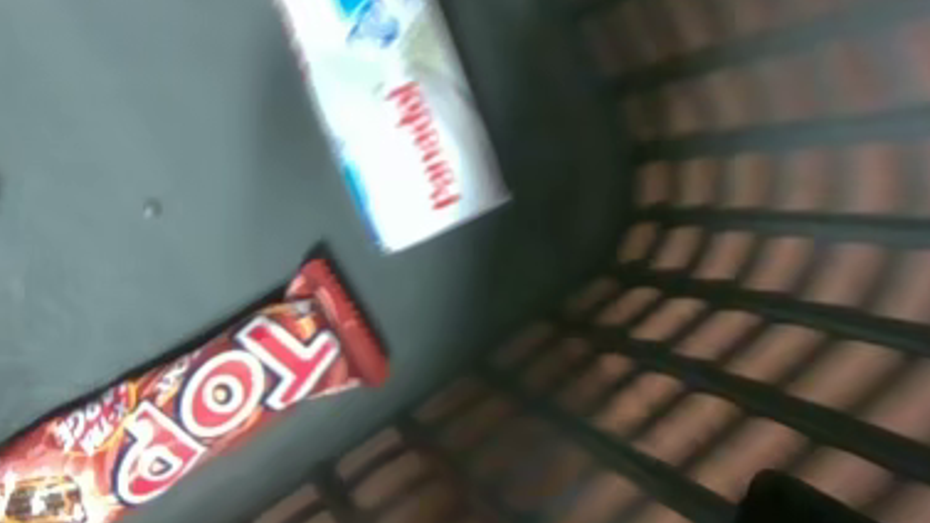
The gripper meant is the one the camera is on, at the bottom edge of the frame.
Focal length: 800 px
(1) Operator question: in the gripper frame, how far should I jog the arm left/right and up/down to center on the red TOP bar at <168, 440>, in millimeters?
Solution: To center the red TOP bar at <168, 440> on the tool axis, the gripper moves 62 millimetres to the left and 119 millimetres down.
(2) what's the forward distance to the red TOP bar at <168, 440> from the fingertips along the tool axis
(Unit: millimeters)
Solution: The red TOP bar at <168, 440> lies ahead of the gripper tips, along the gripper axis, by 150 millimetres.
